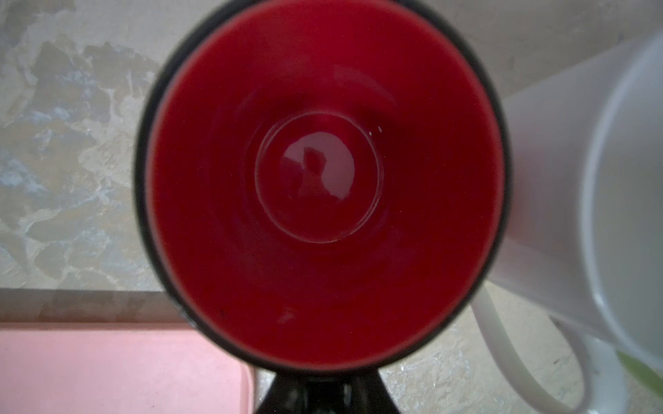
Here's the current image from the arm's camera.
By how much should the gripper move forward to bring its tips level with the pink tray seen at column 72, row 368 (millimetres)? That'd be 16 mm.
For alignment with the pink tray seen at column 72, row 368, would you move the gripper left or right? Left, no doubt.
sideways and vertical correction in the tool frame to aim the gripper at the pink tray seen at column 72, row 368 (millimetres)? Shift 138 mm left and 45 mm down.
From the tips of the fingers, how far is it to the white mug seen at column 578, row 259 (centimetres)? Approximately 8.1 cm.
